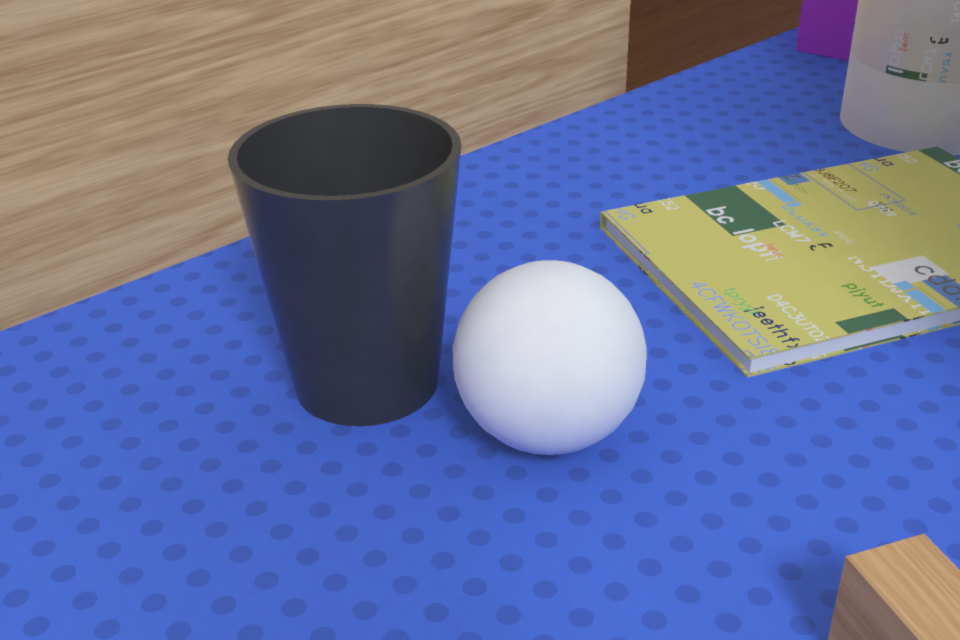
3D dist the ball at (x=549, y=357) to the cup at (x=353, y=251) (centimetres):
7
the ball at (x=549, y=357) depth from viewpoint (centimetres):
36
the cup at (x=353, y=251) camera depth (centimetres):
36
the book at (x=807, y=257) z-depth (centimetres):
49
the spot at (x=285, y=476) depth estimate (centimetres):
39
